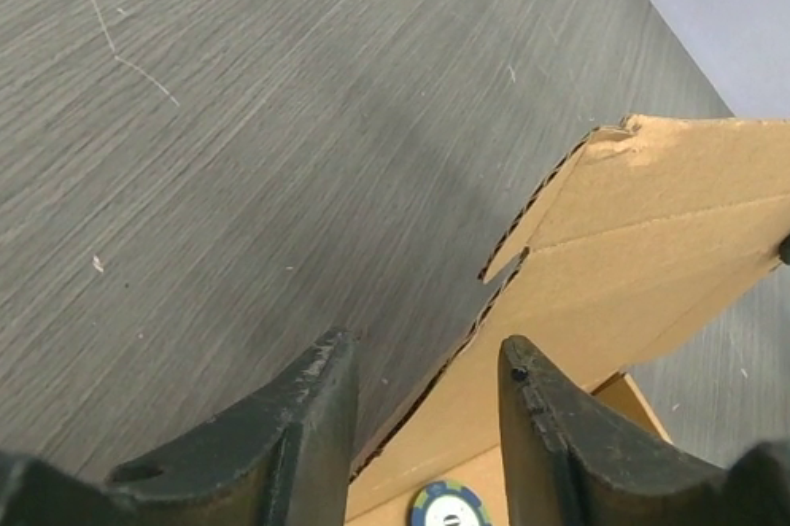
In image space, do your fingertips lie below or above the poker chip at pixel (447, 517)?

Above

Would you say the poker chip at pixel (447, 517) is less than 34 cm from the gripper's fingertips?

Yep

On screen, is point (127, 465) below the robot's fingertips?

Yep

